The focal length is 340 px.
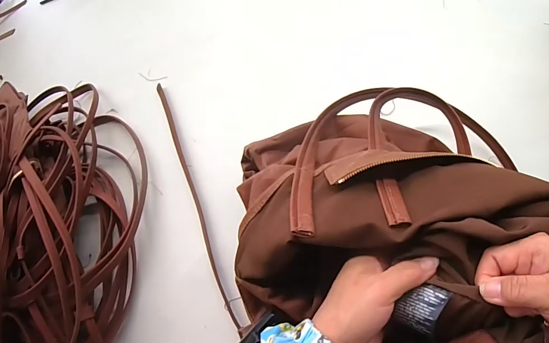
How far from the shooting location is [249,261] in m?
0.260

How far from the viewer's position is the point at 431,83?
0.411 m

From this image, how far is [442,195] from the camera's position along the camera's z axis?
0.715ft

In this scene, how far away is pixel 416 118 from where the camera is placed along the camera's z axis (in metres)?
0.407

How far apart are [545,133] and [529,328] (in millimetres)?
310

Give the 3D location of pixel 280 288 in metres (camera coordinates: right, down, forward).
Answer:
(0.003, 0.100, 0.283)

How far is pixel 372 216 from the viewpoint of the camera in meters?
0.222

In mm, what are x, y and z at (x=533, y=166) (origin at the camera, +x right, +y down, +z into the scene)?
(321, -19, 344)

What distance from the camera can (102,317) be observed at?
42.2 cm

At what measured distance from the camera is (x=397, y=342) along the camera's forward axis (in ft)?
0.750

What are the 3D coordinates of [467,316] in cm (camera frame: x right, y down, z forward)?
(12.8, 9.7, 19.0)

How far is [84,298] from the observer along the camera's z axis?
1.329 feet

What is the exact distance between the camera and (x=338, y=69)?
1.492 feet
